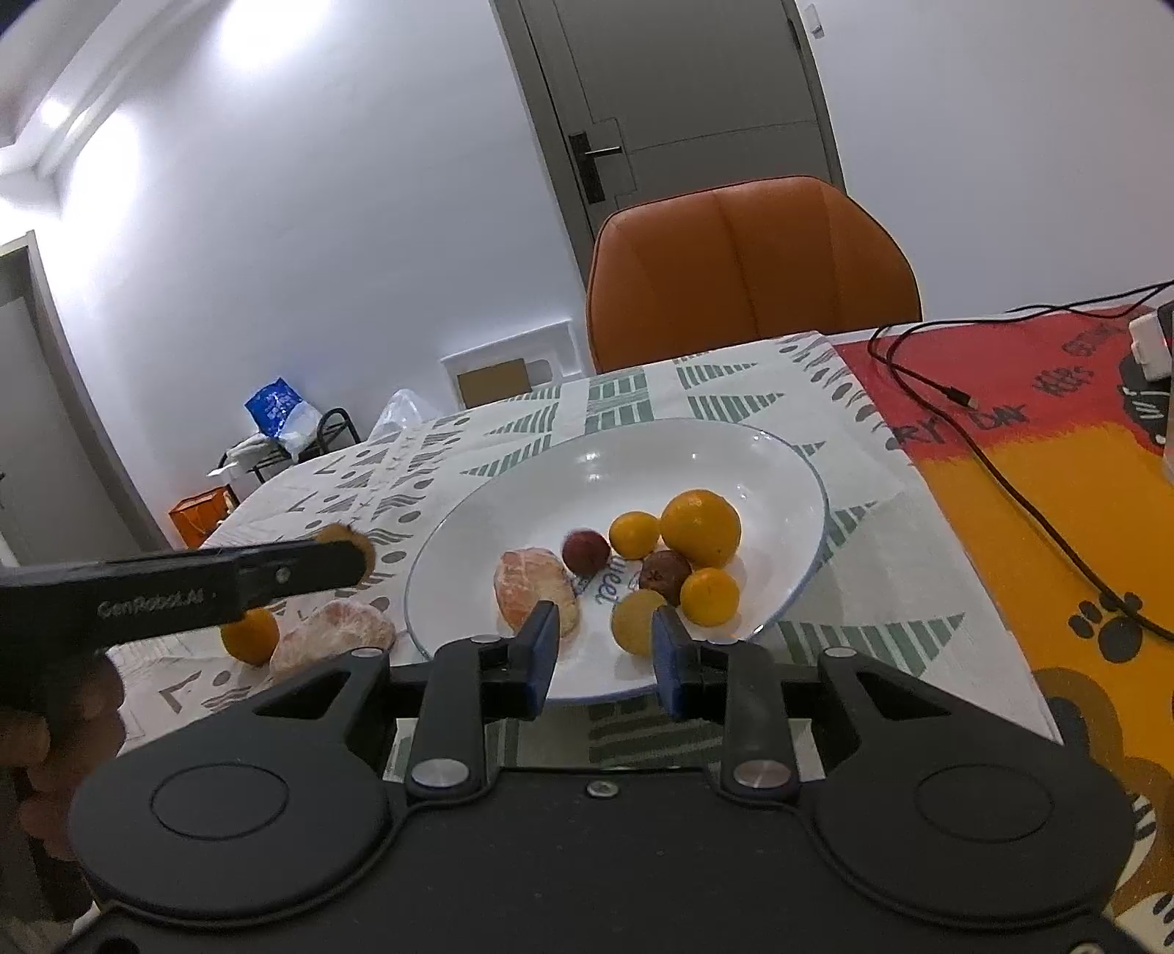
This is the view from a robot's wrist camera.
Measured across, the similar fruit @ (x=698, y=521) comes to 1.5 in.
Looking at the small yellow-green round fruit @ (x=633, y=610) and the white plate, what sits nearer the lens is the small yellow-green round fruit.
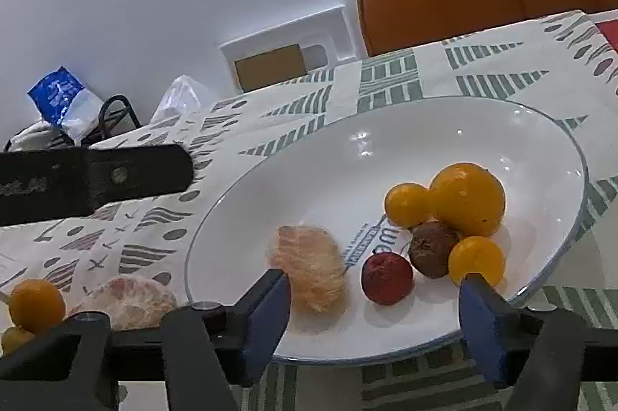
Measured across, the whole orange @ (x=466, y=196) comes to 1.5 in.
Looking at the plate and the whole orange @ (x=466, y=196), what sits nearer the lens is the whole orange.
